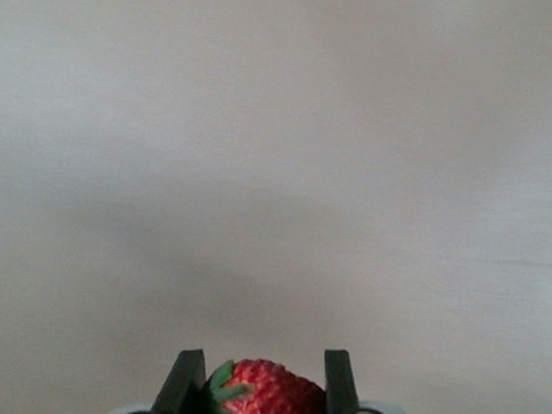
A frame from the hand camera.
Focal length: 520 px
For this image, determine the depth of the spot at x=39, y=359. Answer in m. 0.311 metres
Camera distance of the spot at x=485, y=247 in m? 0.275 metres
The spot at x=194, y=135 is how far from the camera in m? 0.306 metres
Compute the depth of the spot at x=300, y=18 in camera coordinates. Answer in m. 0.299 metres
